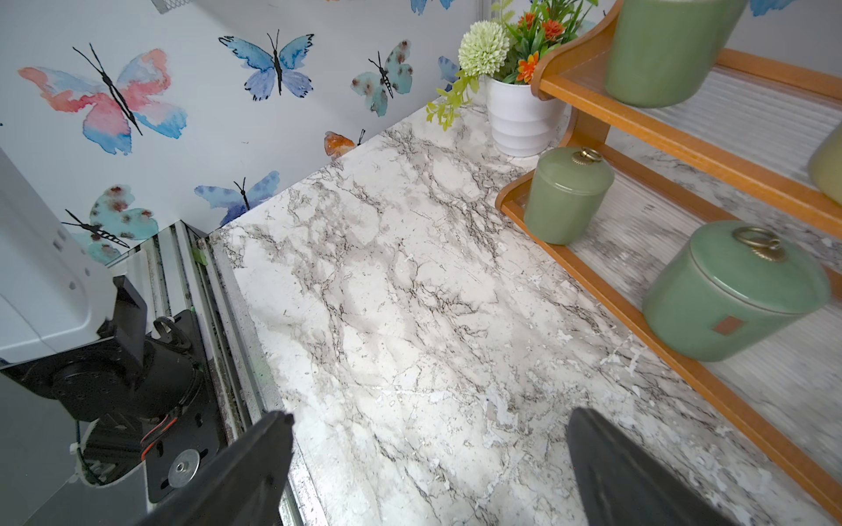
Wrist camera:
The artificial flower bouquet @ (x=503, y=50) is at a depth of 371 mm.
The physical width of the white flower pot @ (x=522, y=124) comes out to 100 mm.
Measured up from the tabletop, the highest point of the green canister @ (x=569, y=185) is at 110 mm.
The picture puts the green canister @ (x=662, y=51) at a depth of 215 mm.
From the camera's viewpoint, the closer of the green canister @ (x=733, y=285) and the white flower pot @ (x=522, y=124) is the green canister.
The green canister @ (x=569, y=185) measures 70 mm across.
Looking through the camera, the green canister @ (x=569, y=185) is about 286 mm away.
